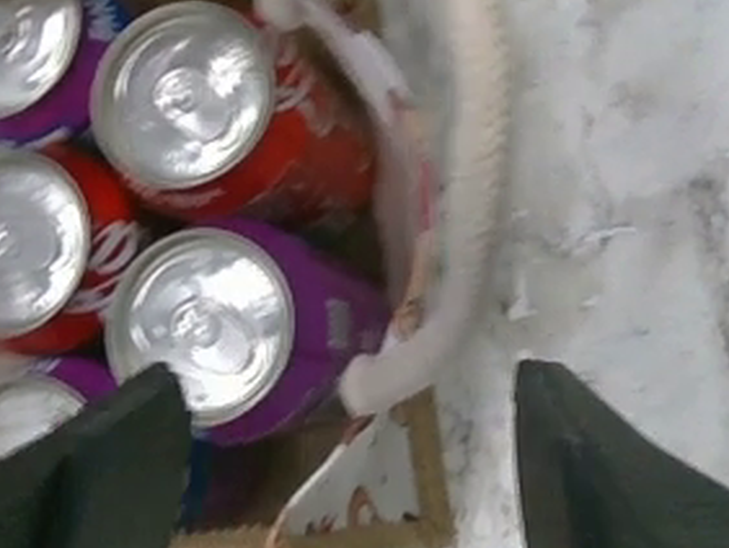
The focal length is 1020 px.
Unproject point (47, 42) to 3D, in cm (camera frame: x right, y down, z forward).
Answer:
(-9.4, -6.8, 30.1)

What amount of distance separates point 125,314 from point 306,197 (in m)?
0.066

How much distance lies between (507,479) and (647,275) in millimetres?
89

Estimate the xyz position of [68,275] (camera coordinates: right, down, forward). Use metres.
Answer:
(-0.084, 0.000, 0.291)

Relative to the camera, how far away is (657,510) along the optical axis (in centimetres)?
8.8

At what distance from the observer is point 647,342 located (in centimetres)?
35.8

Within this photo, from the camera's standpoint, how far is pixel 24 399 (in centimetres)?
29.1

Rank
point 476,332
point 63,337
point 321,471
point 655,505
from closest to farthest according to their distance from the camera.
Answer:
point 655,505 < point 321,471 < point 63,337 < point 476,332

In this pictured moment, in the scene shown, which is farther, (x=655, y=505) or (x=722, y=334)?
(x=722, y=334)

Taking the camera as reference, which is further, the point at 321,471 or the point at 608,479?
the point at 321,471

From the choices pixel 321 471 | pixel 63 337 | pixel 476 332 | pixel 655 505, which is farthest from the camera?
pixel 476 332

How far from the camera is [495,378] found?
1.217ft

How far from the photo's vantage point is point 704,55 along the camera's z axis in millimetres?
364

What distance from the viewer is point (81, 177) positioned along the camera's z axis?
300 mm

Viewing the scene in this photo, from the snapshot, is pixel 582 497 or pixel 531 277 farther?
pixel 531 277

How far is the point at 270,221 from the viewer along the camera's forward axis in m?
0.308

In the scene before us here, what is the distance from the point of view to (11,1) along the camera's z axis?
30.4cm

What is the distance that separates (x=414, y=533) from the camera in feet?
1.127

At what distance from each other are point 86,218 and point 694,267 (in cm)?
20.7

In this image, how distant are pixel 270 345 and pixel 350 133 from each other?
85 mm

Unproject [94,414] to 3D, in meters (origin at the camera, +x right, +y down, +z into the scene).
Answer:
(-0.031, 0.016, 0.117)

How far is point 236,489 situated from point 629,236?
16.5 cm

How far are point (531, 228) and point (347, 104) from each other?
0.292 feet
